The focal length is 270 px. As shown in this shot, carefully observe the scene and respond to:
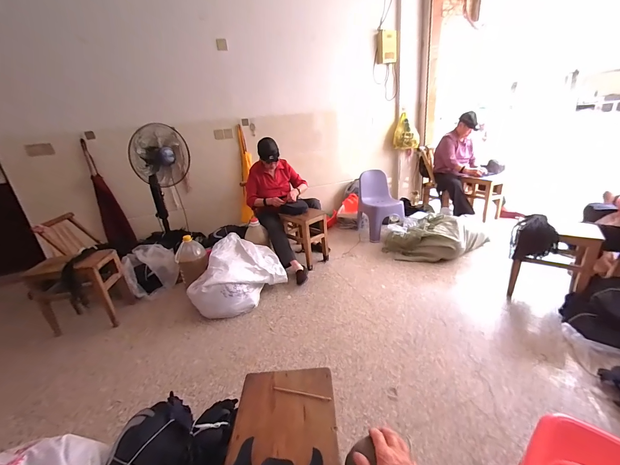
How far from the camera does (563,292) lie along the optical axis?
156.4 centimetres

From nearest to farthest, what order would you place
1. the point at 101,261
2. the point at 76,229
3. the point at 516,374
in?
the point at 516,374 → the point at 101,261 → the point at 76,229

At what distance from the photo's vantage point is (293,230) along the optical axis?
2.280 m

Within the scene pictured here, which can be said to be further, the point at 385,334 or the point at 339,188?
the point at 339,188

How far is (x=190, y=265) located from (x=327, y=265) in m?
0.957

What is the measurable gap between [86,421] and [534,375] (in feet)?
5.912

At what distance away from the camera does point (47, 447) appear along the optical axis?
72.7 cm

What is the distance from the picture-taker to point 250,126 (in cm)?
232.1

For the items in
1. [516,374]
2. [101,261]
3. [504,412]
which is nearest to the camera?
[504,412]

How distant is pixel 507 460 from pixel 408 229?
4.754ft

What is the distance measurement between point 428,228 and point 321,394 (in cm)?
166.4

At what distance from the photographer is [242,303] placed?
1579mm

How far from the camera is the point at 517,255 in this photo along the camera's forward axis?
4.799ft

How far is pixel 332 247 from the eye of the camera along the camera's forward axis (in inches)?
93.99

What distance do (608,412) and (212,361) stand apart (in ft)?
5.020

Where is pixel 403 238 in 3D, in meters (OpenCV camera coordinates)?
(0.695, 0.046, 2.015)

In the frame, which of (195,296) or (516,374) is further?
(195,296)

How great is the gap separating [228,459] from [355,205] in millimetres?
2199

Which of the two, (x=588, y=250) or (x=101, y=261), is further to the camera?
(x=101, y=261)

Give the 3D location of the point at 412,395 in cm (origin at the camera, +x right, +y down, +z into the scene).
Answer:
(40.0, 63.3, 105.4)

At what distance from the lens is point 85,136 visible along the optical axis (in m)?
1.767

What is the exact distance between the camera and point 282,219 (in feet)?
6.609

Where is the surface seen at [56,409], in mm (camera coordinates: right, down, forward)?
(-1055, 737, 1129)
